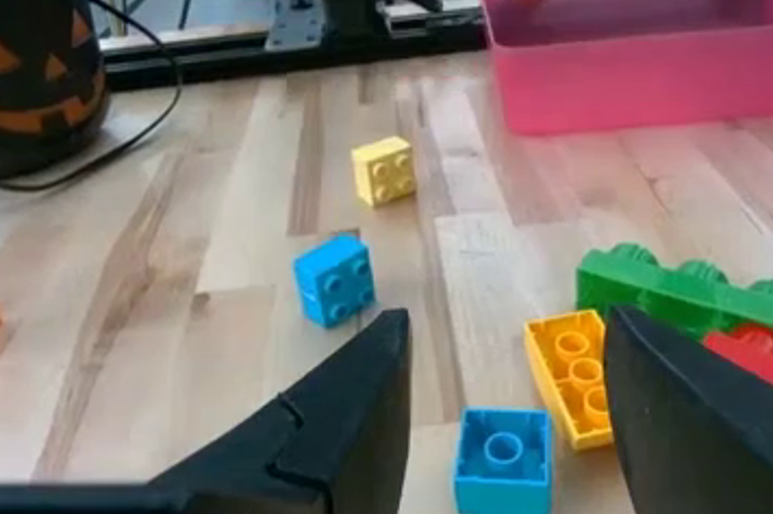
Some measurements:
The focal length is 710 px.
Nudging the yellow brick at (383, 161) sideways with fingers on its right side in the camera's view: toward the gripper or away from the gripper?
away from the gripper
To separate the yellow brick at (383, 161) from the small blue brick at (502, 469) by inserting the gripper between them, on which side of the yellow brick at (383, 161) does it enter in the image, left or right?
right
